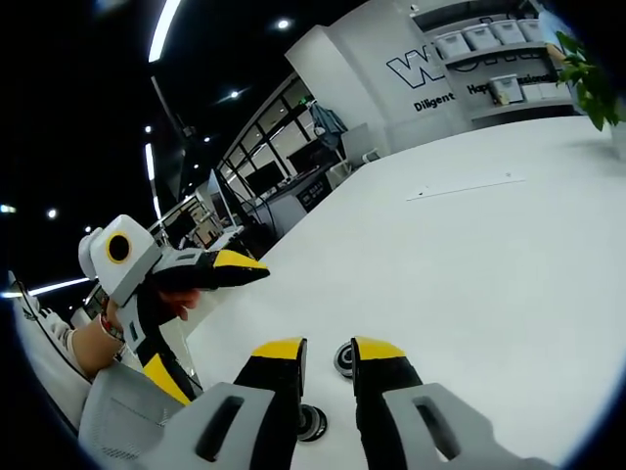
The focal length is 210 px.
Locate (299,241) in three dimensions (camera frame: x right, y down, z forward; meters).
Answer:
(-0.069, 0.001, 0.613)

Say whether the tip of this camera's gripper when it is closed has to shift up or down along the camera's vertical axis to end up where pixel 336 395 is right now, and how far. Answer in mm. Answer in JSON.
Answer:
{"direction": "down", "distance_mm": 96}

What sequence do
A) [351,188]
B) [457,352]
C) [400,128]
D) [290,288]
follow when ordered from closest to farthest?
1. [457,352]
2. [290,288]
3. [351,188]
4. [400,128]

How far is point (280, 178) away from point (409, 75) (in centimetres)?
226.2

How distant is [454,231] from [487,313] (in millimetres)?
161

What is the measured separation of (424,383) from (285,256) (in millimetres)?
489

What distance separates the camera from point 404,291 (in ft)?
0.81

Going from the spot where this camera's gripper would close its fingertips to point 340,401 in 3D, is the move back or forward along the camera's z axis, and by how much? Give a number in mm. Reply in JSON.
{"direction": "forward", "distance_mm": 35}

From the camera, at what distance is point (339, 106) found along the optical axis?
212.4 centimetres

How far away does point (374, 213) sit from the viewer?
1.619 ft

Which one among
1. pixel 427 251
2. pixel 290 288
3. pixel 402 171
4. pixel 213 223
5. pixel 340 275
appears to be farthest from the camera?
pixel 213 223

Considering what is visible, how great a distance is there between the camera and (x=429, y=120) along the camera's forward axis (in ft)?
2.94

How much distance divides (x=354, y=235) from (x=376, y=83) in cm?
237.8

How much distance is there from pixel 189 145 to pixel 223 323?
1.629 feet

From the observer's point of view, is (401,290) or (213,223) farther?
(213,223)

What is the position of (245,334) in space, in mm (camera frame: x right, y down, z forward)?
(-149, 178, 349)

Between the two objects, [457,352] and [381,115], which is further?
[381,115]

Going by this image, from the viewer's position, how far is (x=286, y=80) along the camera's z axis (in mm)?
2719

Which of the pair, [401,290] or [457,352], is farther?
[401,290]

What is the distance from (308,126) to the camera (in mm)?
3360

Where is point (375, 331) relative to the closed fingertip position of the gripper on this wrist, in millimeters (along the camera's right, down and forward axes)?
(56, 43, 95)

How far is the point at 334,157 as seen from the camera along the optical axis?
2.54 m

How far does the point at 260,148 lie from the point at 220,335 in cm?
459.0

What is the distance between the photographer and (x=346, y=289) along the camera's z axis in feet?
1.03

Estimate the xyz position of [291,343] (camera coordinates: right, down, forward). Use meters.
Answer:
(-0.015, 0.050, 0.092)

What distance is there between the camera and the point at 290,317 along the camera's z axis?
0.33 meters

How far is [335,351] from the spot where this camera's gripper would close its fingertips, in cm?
12.1
